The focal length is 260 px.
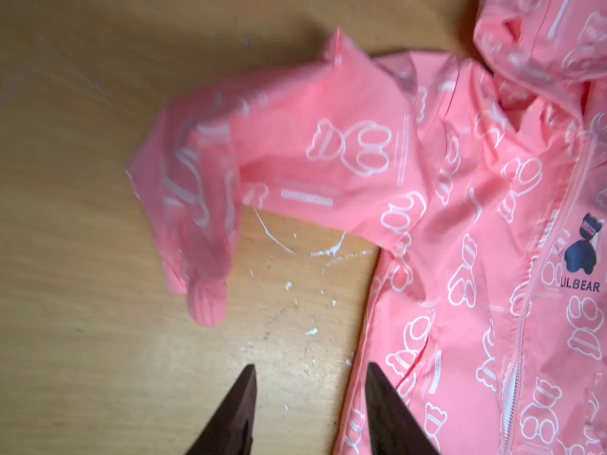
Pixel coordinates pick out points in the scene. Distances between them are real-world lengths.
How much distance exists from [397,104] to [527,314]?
295 millimetres

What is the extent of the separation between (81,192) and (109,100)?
0.067 metres

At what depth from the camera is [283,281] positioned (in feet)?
0.765

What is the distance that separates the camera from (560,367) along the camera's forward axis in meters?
0.323

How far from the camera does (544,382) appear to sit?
31.9 centimetres

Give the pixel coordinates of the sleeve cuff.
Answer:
(207, 301)

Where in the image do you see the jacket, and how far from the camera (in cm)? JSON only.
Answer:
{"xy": [487, 237], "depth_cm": 29.3}

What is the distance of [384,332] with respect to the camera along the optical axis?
0.233m

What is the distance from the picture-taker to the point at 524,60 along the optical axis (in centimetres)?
26.2

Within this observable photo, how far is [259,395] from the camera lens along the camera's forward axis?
22.9 centimetres

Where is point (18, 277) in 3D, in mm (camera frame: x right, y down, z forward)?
(-201, 33, 179)

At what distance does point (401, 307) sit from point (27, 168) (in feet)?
0.988

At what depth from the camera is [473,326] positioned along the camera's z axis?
0.286 m

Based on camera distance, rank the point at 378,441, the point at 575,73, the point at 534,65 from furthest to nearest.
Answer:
1. the point at 575,73
2. the point at 534,65
3. the point at 378,441

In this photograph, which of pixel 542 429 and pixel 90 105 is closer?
pixel 90 105

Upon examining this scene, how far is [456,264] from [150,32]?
1.105ft

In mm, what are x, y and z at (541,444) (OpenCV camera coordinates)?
(286, 245, 314)

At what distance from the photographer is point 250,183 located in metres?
0.201

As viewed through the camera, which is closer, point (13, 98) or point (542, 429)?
point (13, 98)
